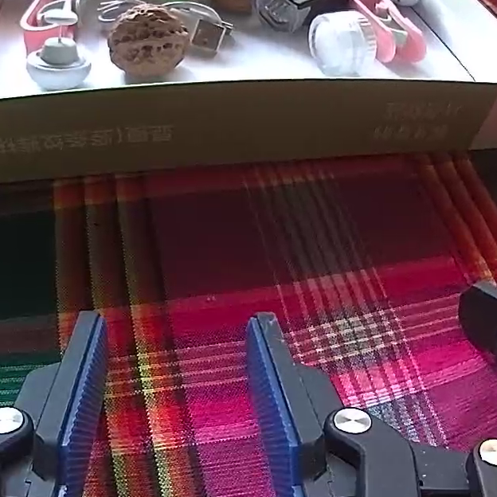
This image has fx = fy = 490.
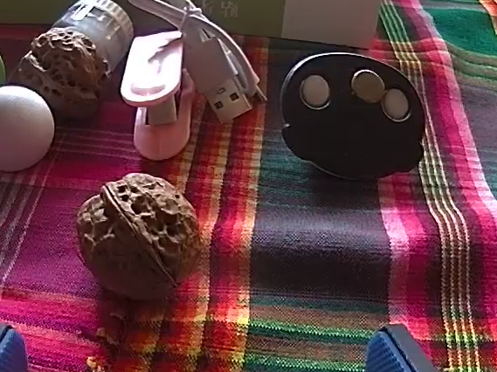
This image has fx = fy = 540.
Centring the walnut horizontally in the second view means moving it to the right.
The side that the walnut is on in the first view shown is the left.
